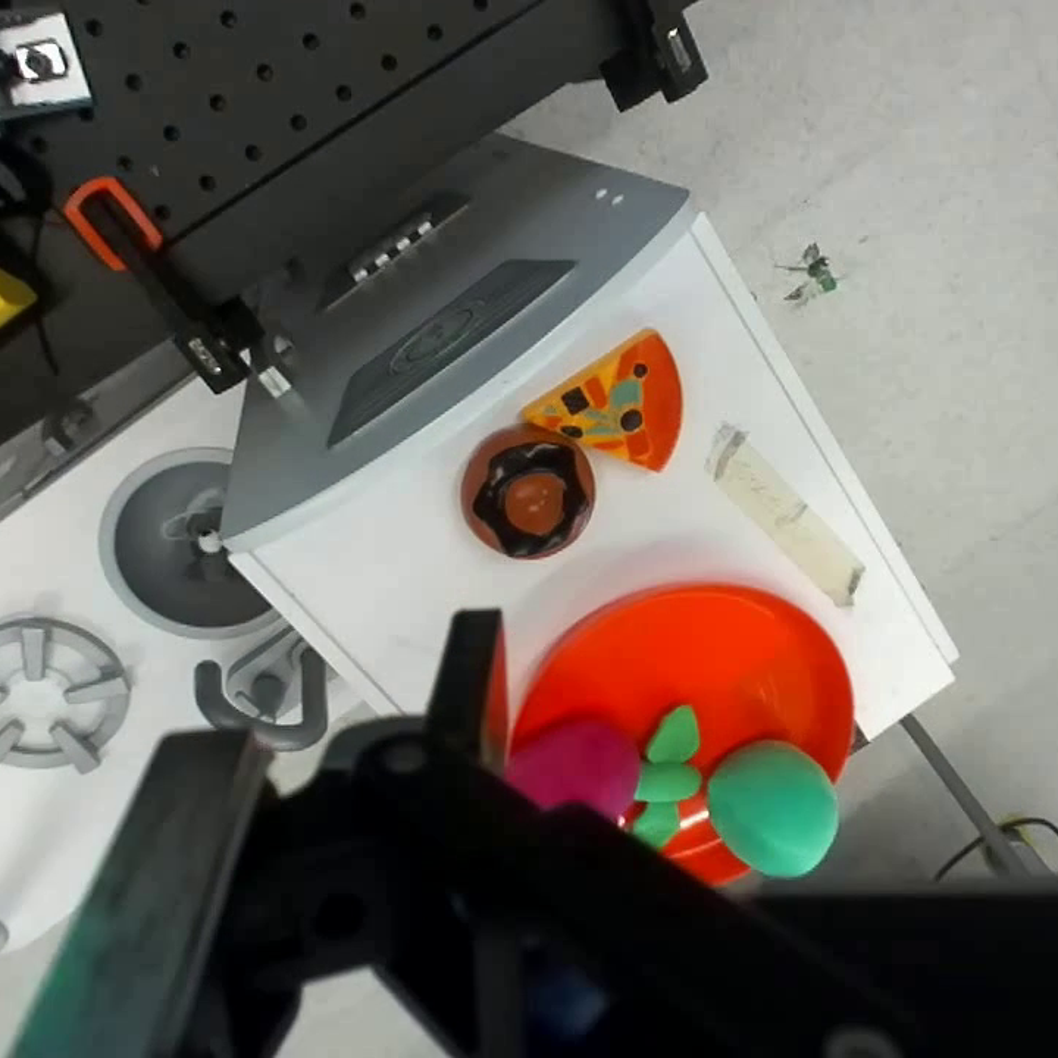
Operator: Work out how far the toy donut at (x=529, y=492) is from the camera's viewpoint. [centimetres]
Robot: Somewhere near 46.7 centimetres.
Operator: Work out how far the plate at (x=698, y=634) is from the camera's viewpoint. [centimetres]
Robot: Somewhere near 54.0 centimetres.
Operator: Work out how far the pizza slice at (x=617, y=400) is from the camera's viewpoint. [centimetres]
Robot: Somewhere near 47.1 centimetres.
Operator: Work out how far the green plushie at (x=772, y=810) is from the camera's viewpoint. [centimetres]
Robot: Somewhere near 53.2 centimetres.
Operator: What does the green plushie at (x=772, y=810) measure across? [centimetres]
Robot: Approximately 6.8 centimetres.
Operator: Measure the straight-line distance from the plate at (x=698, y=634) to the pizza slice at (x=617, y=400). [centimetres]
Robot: Around 13.5 centimetres.
